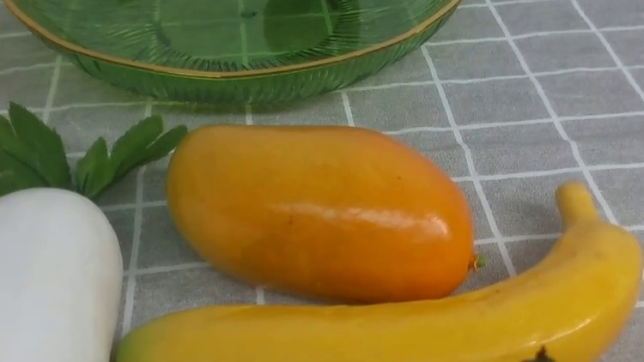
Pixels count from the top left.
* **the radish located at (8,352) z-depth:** 20.9 cm.
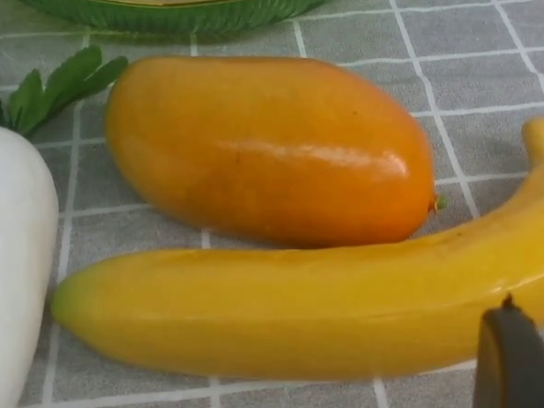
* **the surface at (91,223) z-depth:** 29.9 cm.
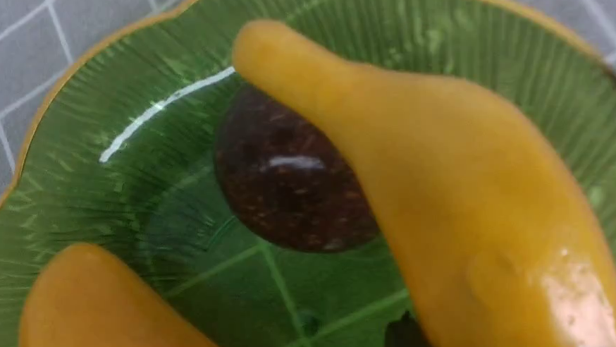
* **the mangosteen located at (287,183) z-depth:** 20.4 cm.
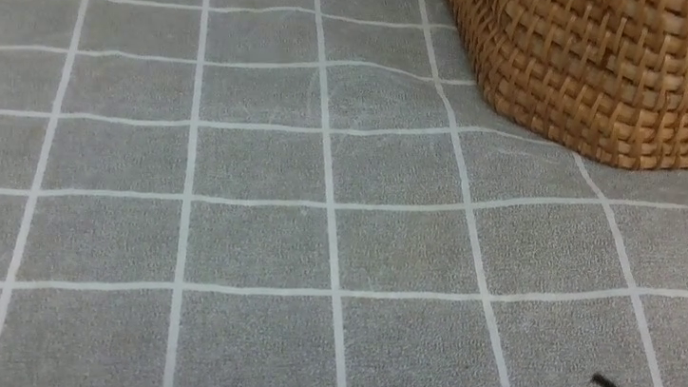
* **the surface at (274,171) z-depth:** 30.3 cm.
